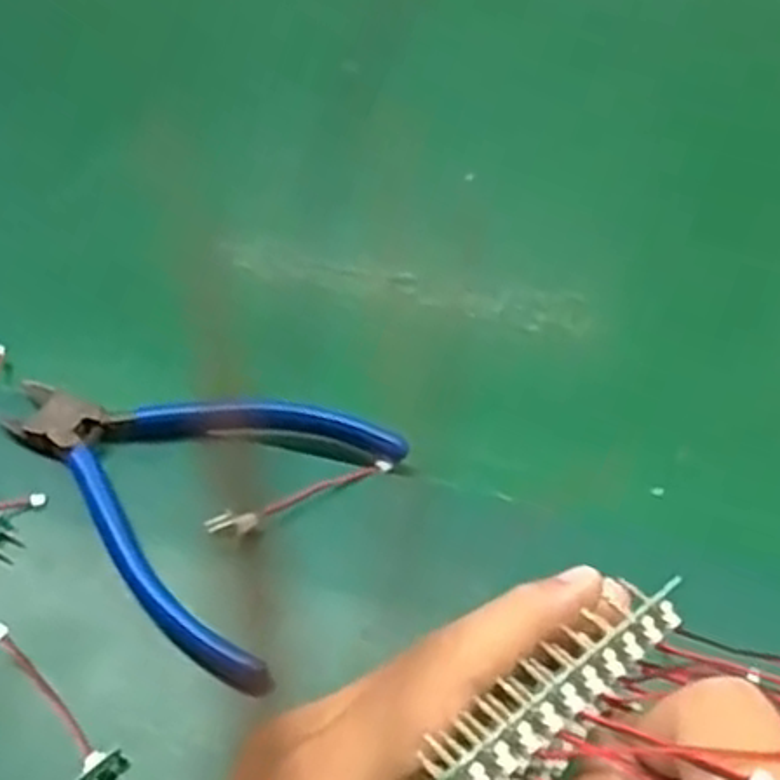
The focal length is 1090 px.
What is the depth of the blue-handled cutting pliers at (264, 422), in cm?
38.3
